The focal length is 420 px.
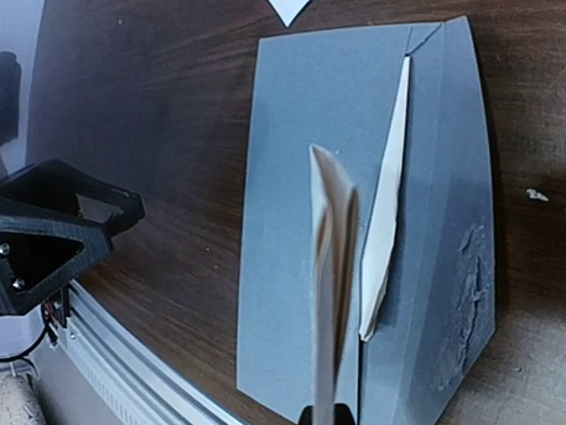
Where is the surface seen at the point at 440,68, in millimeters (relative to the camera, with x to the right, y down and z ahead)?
(65, -60, 160)

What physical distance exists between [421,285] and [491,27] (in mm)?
113

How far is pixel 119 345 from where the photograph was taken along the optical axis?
39.0cm

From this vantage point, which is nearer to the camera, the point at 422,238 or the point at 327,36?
the point at 422,238

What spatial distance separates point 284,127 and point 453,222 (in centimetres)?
10.2

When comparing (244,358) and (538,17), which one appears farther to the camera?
(244,358)

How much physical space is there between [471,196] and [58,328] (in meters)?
0.58

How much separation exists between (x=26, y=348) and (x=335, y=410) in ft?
2.82

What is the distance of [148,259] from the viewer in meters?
0.33

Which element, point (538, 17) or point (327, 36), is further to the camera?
point (327, 36)

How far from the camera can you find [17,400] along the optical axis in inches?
25.83

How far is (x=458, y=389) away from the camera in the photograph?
16.4 cm

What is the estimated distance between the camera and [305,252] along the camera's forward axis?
0.706 ft

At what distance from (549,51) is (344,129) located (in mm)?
98

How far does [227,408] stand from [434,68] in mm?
254

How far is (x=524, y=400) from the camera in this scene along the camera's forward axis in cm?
14.3

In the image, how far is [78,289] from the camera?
18.20 inches

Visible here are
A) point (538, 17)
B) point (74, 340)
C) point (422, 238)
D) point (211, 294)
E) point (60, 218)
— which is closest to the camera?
point (538, 17)

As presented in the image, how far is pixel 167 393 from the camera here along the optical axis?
0.33 metres

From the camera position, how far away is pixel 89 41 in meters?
0.41

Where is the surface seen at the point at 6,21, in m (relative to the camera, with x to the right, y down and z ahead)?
(-0.495, -0.327, 0.581)

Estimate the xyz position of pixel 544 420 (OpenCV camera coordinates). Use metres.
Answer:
(0.107, 0.089, 0.137)

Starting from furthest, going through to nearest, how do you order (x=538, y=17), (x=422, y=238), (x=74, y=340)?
(x=74, y=340), (x=422, y=238), (x=538, y=17)
